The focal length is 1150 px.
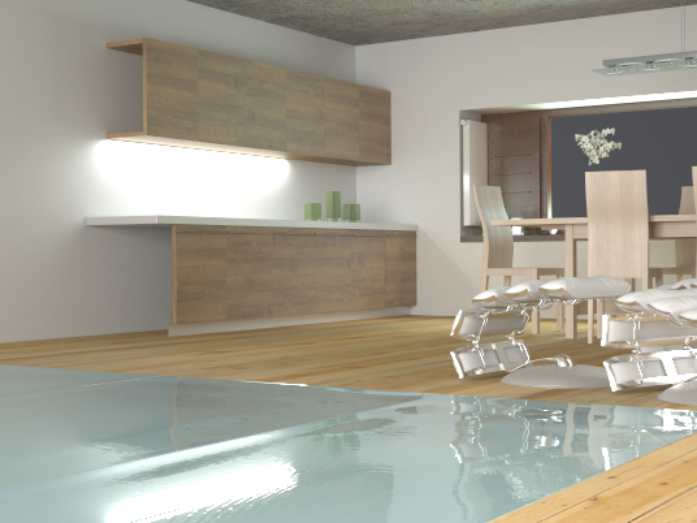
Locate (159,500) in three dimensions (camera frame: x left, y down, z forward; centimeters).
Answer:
(41, 52, 252)

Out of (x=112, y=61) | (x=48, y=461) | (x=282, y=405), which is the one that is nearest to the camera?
(x=48, y=461)

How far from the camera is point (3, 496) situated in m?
2.59

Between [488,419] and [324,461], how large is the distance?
2.87 ft

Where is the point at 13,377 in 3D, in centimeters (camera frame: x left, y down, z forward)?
(147, 51, 514)

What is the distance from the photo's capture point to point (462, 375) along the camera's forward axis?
4797mm

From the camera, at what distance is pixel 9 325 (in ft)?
24.1

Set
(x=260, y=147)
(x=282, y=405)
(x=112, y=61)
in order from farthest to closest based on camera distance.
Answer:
1. (x=260, y=147)
2. (x=112, y=61)
3. (x=282, y=405)

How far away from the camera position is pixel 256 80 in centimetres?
877

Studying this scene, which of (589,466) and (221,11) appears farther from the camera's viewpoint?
(221,11)

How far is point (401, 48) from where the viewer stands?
10.3 m

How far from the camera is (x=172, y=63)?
8013 mm

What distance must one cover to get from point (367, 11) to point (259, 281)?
2.35 meters

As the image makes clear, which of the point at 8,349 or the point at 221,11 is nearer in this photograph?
the point at 8,349

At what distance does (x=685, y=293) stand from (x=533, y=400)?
738 mm

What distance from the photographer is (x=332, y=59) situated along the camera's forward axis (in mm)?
10257

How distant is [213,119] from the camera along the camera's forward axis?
27.4 feet

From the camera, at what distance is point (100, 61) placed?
7981 mm

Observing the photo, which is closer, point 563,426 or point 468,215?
point 563,426

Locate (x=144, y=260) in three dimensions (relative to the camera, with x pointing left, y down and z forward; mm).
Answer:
(1455, -5, 8327)

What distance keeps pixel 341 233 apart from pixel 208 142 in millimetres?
1467

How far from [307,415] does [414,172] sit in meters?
6.56

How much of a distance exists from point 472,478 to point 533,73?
7.25 m
